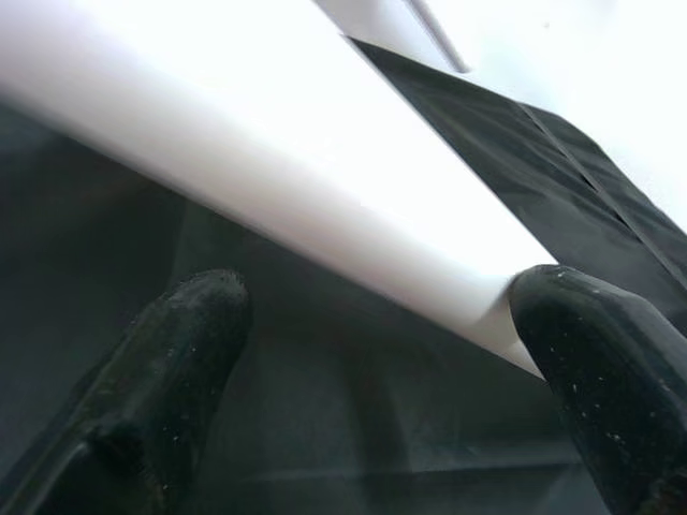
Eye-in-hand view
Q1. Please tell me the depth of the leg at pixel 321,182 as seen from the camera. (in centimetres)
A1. Somewhere near 7.6 cm.

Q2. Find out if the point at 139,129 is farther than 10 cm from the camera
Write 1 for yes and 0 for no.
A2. 0

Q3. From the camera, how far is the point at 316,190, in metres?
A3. 0.077 m.

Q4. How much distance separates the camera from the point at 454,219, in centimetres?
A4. It's about 9.2 cm away.

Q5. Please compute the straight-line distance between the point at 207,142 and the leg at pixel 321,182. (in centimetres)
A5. It's about 2.0 cm.

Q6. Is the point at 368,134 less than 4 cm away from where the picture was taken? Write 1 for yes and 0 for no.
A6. 0

